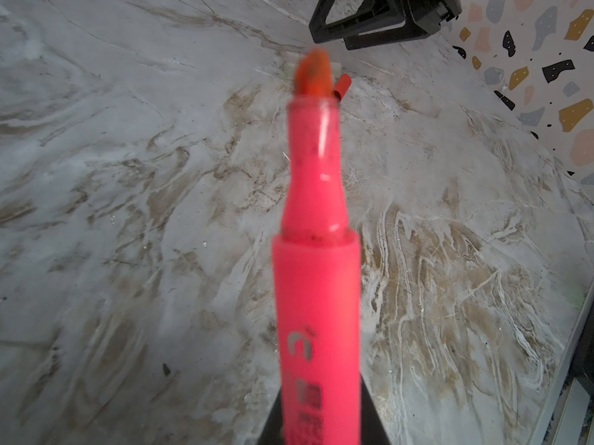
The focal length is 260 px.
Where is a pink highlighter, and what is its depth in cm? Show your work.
Position in the image: (319, 274)
Edge pixels: (271, 253), (360, 253)
Apparent span = 360 - 271 = 89 px
Real span: about 1.5 cm
Depth = focal length * real span / apparent span = 260 * 1.5 / 89 = 4.4 cm
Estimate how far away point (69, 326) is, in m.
0.15
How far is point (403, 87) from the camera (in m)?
0.39
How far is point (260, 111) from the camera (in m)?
0.27
